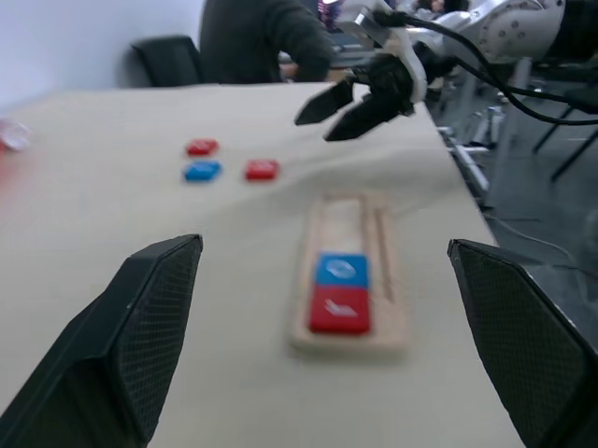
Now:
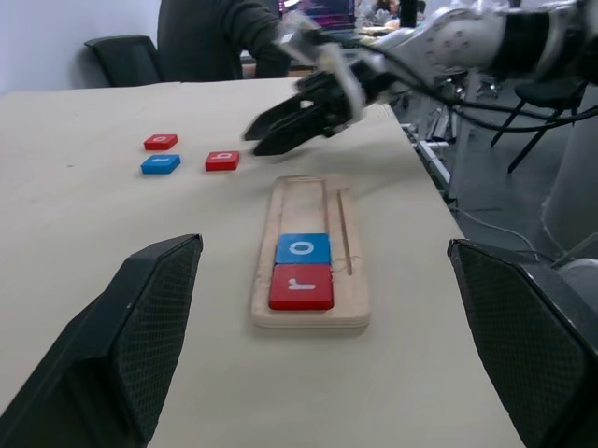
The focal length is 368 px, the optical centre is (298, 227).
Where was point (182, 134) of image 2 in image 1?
[222, 140]
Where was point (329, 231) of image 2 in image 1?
[368, 252]
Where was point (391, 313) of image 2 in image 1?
[428, 343]
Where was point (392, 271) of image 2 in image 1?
[431, 298]
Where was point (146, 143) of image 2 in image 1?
[186, 147]
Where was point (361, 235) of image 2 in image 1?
[399, 257]
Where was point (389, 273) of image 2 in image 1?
[427, 301]
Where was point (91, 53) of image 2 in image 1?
[135, 53]
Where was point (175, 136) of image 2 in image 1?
[214, 142]
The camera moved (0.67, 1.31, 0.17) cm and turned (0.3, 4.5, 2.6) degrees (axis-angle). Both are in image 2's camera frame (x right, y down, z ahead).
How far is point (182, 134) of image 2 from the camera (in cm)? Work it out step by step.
Same point in image 1: (222, 140)
Lens distortion: small
Without the rotation = (222, 140) rotated by (-0.3, -4.5, -2.6) degrees = (187, 145)
Disparity in y = 145 − 134 = 11 px
Pixels from centre = 145 − 227 = -82 px
Depth = (focal length × move down − pixels from centre × move ahead) ÷ disparity = (368 × 1.31 − (-82) × 0.17) ÷ 11 = (482.08 − (-13.94)) ÷ 11 = 496.02 ÷ 11 = 45.1 cm
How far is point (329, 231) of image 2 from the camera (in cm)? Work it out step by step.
Same point in image 1: (368, 252)
Lens distortion: small
Without the rotation = (368, 252) rotated by (-0.3, -4.5, -2.6) degrees = (340, 251)
Disparity in y = 251 − 231 = 20 px
Pixels from centre = 251 − 227 = 24 px
Depth = (focal length × move down − pixels from centre × move ahead) ÷ disparity = (368 × 1.31 − 24 × 0.17) ÷ 20 = (482.08 − 4.08) ÷ 20 = 478 ÷ 20 = 23.9 cm
